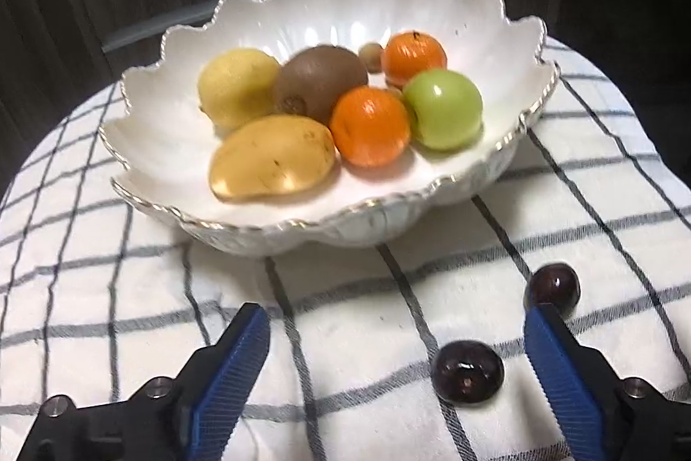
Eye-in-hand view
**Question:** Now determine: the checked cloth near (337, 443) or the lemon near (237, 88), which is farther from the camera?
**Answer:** The lemon is farther.

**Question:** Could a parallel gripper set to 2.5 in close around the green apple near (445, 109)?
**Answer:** Yes

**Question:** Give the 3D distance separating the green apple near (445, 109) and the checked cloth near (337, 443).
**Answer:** Best guess: 0.176 m.

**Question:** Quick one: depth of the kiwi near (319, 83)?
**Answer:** Close to 0.227 m.

